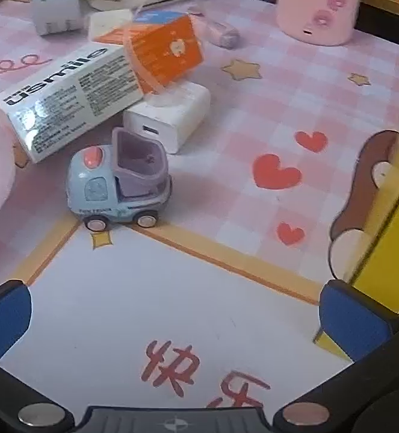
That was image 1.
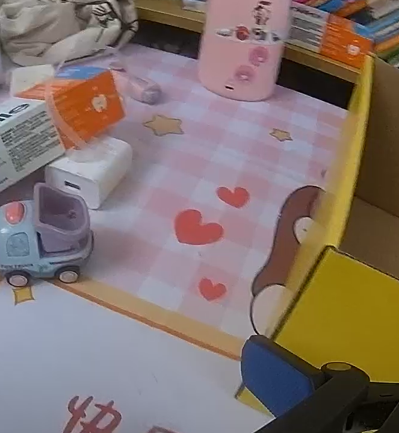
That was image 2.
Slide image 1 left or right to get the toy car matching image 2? left
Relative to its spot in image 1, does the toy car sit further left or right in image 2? left
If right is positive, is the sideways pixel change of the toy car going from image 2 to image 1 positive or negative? positive
